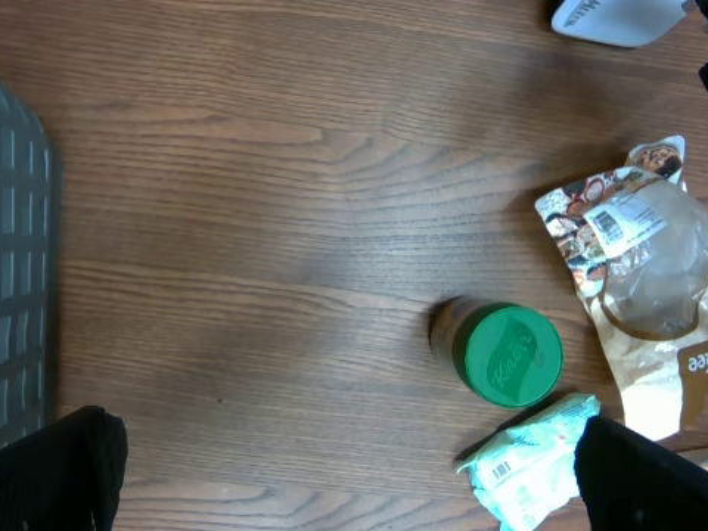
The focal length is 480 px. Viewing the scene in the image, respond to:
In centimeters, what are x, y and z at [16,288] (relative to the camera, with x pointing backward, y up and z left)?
(-27.3, -1.3, 19.6)

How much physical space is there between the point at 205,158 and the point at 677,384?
0.387 meters

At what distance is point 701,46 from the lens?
403 mm

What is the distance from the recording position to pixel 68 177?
0.354 metres

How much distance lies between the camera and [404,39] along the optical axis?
0.378 metres

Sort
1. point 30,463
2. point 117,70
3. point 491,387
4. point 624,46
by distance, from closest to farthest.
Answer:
point 30,463
point 491,387
point 117,70
point 624,46

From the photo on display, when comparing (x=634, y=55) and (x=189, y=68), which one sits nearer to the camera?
(x=189, y=68)

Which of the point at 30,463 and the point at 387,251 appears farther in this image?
the point at 387,251

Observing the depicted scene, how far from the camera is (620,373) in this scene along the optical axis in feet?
1.167

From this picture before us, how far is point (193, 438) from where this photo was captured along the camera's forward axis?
367 mm

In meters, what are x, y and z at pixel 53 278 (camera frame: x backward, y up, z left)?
(-0.341, -0.009, 0.217)

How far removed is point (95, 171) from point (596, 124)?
39.9 centimetres

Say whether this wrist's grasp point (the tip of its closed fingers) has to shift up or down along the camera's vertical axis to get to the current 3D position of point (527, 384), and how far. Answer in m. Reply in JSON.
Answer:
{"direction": "down", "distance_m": 0.041}

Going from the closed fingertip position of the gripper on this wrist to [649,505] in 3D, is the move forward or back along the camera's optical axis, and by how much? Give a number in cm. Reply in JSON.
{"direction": "back", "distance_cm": 2.0}

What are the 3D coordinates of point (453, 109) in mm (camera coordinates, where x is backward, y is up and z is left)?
(-382, 124, -79)

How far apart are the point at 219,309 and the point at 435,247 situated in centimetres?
17.6

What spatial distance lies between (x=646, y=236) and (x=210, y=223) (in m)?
0.321

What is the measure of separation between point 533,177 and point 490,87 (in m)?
0.080

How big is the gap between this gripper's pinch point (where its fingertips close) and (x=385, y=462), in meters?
0.314

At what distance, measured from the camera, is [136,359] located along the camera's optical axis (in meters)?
0.361

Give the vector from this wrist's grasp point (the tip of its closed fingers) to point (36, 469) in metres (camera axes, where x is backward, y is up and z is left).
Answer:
(0.024, 0.003, 0.046)

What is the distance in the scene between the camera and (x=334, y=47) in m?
0.372

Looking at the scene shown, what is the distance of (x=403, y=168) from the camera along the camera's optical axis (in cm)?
37.9

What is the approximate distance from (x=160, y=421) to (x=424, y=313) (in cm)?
22.1

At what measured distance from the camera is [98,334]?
358mm

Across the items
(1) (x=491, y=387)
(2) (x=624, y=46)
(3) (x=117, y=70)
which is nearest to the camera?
(1) (x=491, y=387)

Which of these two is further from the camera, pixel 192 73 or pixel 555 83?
pixel 555 83
